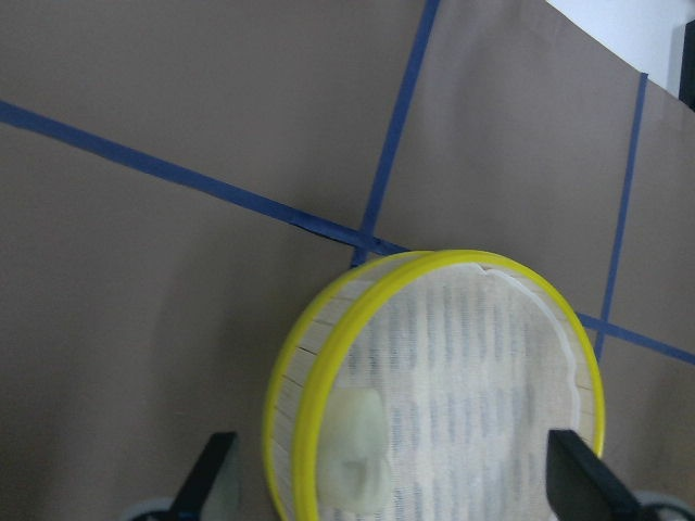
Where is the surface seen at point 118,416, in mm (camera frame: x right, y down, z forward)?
(-123, 83, 265)

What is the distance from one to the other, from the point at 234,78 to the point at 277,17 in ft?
0.162

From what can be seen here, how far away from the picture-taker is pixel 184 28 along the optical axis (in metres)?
0.282

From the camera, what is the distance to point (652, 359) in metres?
0.465

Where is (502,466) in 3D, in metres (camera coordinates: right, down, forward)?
(0.103, 0.142, 0.345)

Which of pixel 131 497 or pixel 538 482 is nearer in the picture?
pixel 131 497

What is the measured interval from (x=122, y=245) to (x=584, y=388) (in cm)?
30.6

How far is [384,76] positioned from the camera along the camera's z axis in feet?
1.115

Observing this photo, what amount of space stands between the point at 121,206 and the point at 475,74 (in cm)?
26.4

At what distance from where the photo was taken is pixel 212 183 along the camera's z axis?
288 millimetres

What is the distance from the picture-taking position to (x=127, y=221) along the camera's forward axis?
0.268 metres

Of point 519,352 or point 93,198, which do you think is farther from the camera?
point 519,352

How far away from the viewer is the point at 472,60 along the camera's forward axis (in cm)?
37.3

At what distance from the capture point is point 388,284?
0.873ft

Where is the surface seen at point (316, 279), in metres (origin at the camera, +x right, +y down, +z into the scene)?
(-0.022, 0.013, 0.316)

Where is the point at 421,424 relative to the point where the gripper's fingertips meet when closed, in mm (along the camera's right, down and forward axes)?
(32, 46, 157)

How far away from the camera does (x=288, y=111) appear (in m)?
0.309

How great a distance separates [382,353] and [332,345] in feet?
0.193

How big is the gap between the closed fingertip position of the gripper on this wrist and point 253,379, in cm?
15.4

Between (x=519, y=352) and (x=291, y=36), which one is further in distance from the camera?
(x=519, y=352)

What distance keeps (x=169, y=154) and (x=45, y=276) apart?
0.089 metres

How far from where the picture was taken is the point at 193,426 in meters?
0.282

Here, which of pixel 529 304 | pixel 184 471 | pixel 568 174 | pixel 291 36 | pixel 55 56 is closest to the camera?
pixel 55 56

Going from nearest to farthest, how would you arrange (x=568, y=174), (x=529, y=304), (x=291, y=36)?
(x=291, y=36) < (x=529, y=304) < (x=568, y=174)

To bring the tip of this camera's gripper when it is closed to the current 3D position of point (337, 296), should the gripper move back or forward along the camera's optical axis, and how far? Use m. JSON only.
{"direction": "forward", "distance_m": 0.135}

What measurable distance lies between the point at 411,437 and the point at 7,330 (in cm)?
22.9

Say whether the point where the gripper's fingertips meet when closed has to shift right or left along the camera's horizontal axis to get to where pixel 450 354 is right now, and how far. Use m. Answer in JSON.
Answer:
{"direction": "right", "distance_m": 0.052}
